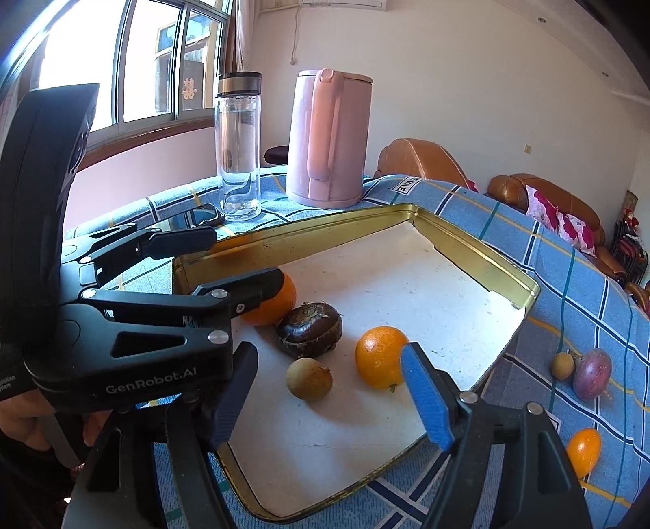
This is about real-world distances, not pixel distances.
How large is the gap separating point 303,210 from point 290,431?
0.305m

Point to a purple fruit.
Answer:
(591,373)

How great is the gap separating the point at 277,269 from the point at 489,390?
17.8 centimetres

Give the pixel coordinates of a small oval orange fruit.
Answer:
(583,452)

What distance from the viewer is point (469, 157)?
6.501 ft

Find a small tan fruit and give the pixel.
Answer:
(563,365)

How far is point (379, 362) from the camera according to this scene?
13.7cm

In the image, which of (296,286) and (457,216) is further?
(457,216)

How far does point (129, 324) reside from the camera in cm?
6.5

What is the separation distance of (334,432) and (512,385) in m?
0.151

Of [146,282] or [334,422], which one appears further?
[146,282]

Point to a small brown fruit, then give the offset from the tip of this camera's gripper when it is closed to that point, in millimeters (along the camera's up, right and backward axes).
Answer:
(310,379), offset (-17, -11, 3)

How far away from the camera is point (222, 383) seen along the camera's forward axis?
0.255 feet

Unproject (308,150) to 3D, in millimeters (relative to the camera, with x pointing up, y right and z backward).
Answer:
(168, -25, -293)

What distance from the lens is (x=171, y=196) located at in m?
0.345

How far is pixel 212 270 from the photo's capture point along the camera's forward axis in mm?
197

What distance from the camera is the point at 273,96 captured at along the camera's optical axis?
1.871 meters

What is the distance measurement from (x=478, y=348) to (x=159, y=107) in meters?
1.873

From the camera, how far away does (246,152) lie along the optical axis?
0.294 metres

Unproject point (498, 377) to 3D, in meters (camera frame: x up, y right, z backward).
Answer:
(-0.080, 0.140, -0.159)

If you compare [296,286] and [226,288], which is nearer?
[226,288]
